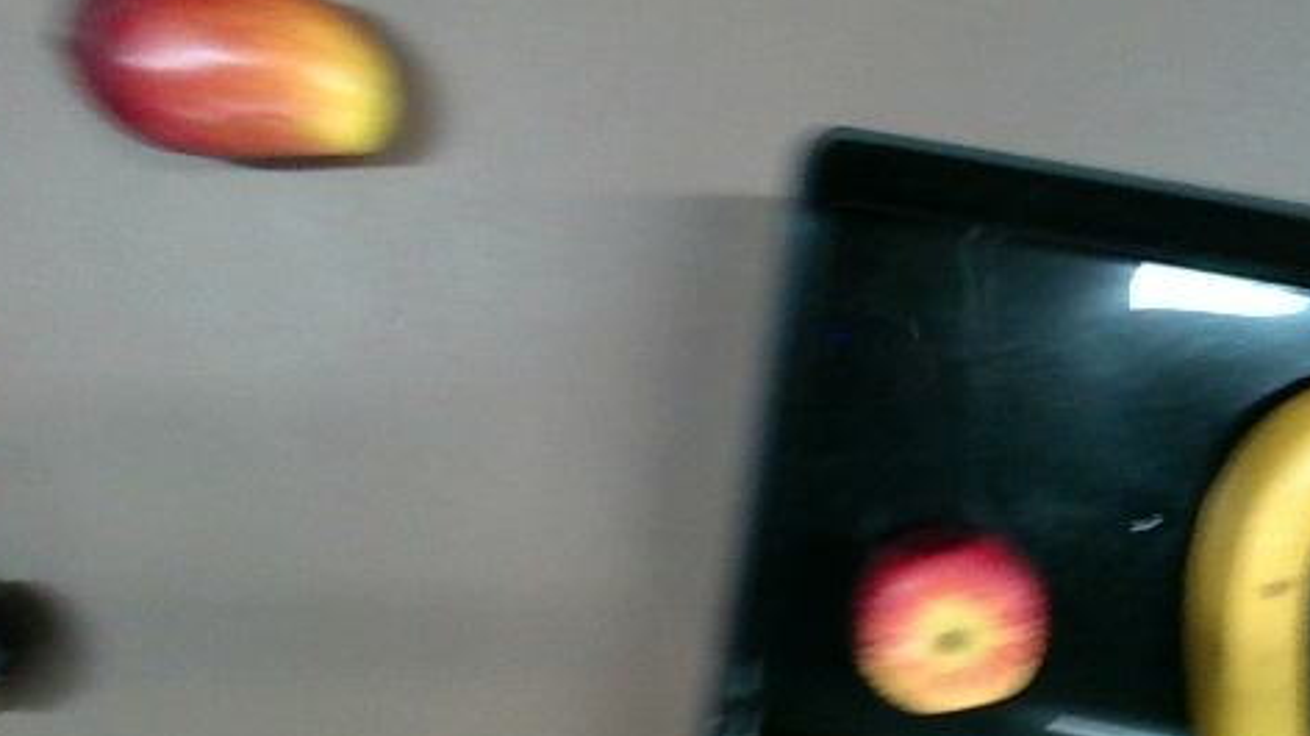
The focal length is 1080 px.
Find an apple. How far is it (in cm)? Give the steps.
Location: (950, 601)
Endpoints: (853, 620), (1047, 620)
Size in the image = 1047 - 853 = 194 px
Real size ~ 7.0 cm
Depth = focal length * real size / size in the image = 1080 * 7.0 / 194 = 39.0 cm
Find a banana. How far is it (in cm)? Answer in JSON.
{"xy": [1272, 509], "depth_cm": 40.5}
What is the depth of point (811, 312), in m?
0.435
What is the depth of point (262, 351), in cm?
45.3
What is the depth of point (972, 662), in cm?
39.2
